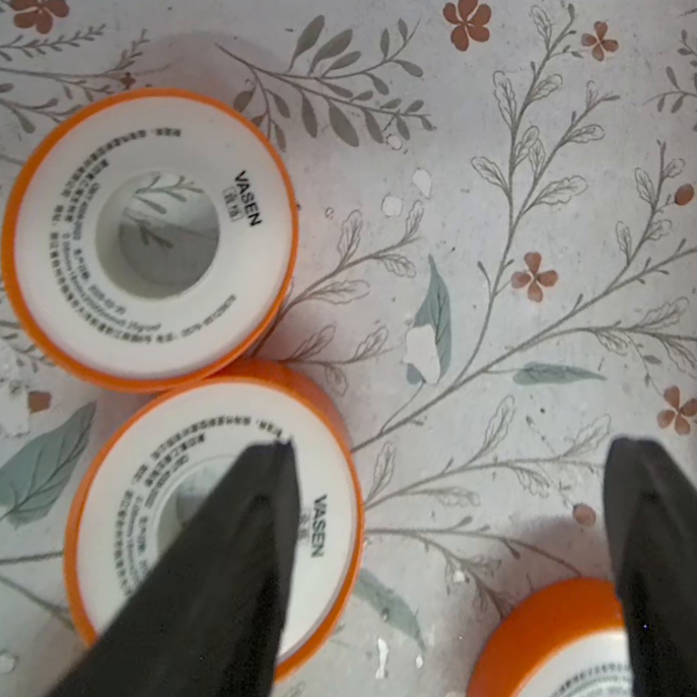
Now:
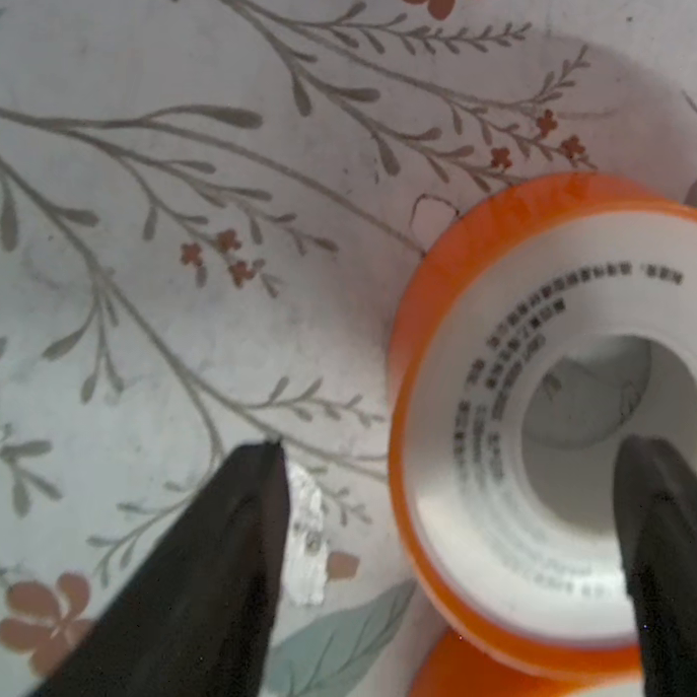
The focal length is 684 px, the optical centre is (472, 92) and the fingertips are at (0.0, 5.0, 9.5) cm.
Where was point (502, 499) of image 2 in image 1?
[91, 290]
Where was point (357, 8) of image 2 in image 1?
out of view
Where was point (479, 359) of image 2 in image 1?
[59, 205]
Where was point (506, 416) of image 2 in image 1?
[83, 236]
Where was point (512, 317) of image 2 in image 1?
[75, 175]
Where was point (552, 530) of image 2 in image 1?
[128, 302]
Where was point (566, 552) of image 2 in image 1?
[141, 315]
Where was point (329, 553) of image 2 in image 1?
[28, 394]
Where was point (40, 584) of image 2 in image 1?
out of view
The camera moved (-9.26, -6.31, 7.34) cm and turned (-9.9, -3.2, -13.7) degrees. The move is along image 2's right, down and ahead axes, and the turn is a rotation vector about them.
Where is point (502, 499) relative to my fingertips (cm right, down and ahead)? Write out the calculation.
In image 1: (91, 290)
Lens distortion: small
With the camera's turn undone = (91, 290) rotated by (9.9, 3.2, 13.7) degrees = (127, 79)
Disparity in y = 79 - 499 = -420 px
Pixels from centre = 79 - 92 = -13 px
Depth = (focal length * move down - pixels from centre * move ahead) / disparity = (684 * (-6.31) - (-13) * 7.34) / (-420) = (-4316.04 - (-95.42)) / (-420) = -4220.62 / (-420) = 10.0 cm
Right of the camera ~ 0.5 cm
Down from the camera ~ 5.6 cm
From the fingertips = (right, down, depth) - fingertips = (0.5, 5.6, 10.0) - (0.0, 5.0, 9.5) = (0.5, 0.6, 0.5) cm
If I closed now, would that point be between the fingertips? yes
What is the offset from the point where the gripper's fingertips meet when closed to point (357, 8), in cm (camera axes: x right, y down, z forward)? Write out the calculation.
In image 1: out of view, so can't triangulate
Depth ~ 11.5 cm
Right of the camera = (x - centre x) * depth / focal length = (357 - 472) * 11.5 / 684 = -1.9 cm
Down from the camera = (y - centre y) * depth / focal length = (8 - 92) * 11.5 / 684 = -1.4 cm
From the fingertips = (right, down, depth) - fingertips = (-1.9, -1.4, 11.5) - (0.0, 5.0, 9.5) = (-1.9, -6.4, 2.0) cm
If I closed now, would that point be between the fingertips? no
